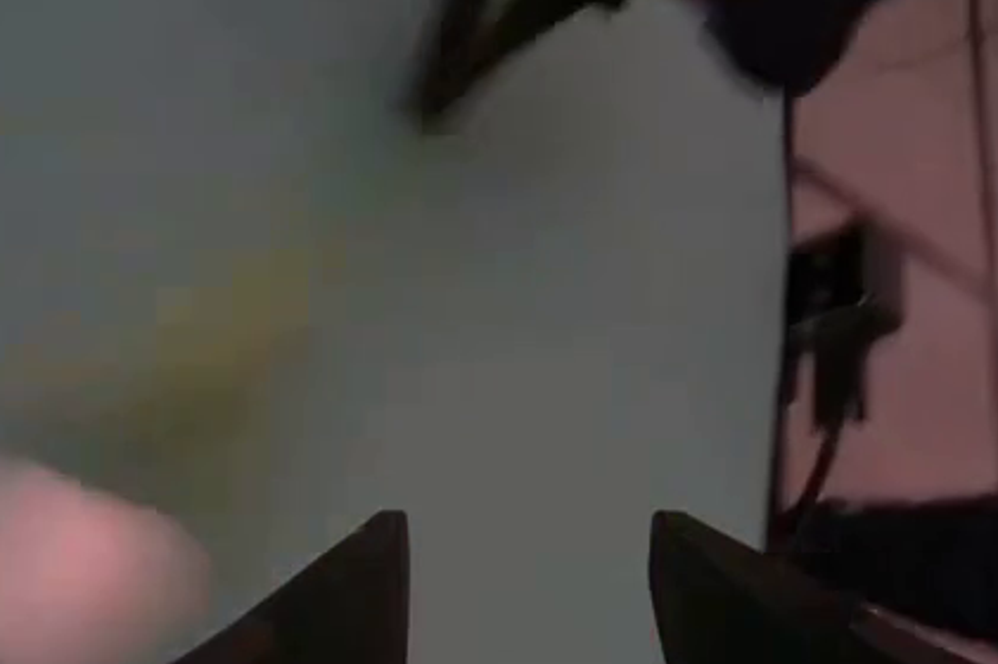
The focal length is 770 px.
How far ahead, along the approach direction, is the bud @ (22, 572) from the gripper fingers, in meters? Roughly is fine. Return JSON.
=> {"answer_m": 0.07}
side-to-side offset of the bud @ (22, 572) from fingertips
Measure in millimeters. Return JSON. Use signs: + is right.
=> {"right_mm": -121}
